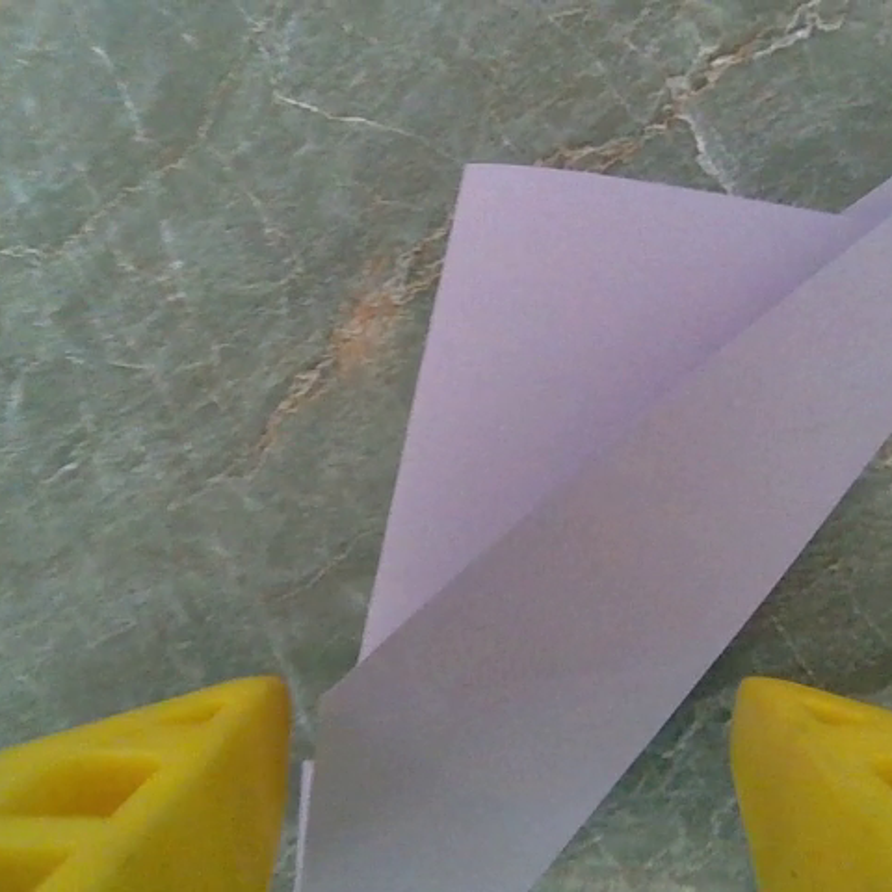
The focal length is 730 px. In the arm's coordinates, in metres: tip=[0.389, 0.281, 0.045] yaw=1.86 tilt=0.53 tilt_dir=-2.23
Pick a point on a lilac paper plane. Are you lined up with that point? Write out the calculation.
Lilac paper plane: at (653, 558)
Where the gripper would land: (514, 712)
Gap right in the image ≈ 0.017 m
Gap up in the image ≈ 0.020 m
Image right, in the arm's axes = (cos(yaw), sin(yaw)) = (cos(1.86), sin(1.86)) = (-0.285, 0.958)
Image up, in the arm's axes = (-sin(yaw), cos(yaw)) = (-0.958, -0.285)
Move = gap right × image right + gap up × image up = 0.017 × (-0.285, 0.958) + 0.020 × (-0.958, -0.285) = (-0.024, 0.011) m
Goal = tip + move = (0.389, 0.281) + (-0.024, 0.011) = (0.365, 0.292) m
Distance to move = √((-0.024)² + 0.011²) = 0.026 m
Lined up (within 0.02 m)? 0.026 ≥ 0.02, so no
